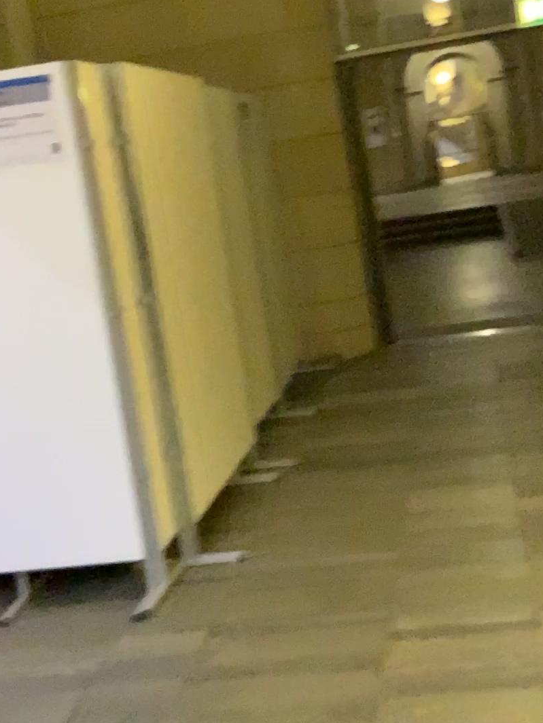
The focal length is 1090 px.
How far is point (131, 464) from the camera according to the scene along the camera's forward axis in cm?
397

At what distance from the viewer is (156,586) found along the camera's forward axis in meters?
3.94

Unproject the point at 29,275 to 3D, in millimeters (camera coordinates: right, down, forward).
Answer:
(-860, -305, 3849)

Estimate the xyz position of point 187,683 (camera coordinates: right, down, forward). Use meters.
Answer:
(-0.25, 0.94, 3.27)

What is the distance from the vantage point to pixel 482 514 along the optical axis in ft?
13.9

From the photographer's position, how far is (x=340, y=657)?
3.27 metres

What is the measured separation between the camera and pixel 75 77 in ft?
12.5

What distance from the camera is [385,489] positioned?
15.6 feet

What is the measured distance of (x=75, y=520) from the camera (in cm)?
402

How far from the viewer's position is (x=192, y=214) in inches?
184

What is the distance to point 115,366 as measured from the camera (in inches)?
154

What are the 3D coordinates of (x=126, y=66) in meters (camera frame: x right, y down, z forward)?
(-0.58, -1.18, 4.28)
